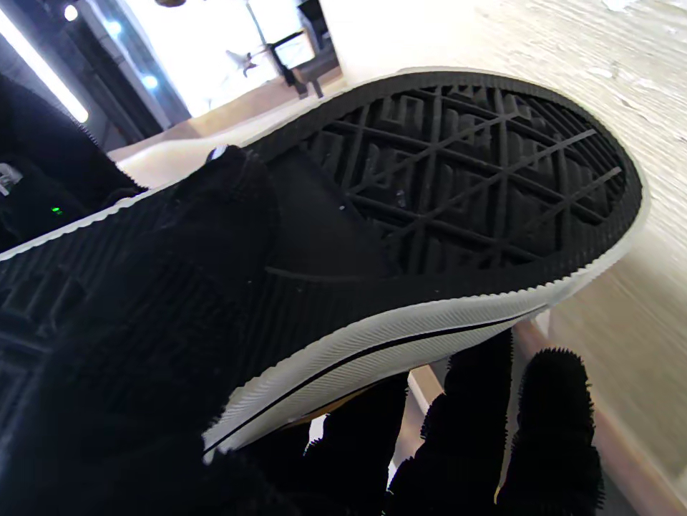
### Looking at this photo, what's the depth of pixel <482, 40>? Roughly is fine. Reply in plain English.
Approximately 32 centimetres.

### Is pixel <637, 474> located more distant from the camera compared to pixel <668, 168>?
yep

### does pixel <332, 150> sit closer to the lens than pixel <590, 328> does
yep

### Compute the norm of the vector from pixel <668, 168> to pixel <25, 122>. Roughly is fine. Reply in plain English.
That's roughly 29 centimetres.

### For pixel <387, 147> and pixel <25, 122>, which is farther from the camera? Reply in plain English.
My answer is pixel <25, 122>.

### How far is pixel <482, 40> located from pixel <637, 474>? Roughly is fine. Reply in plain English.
They're about 40 centimetres apart.

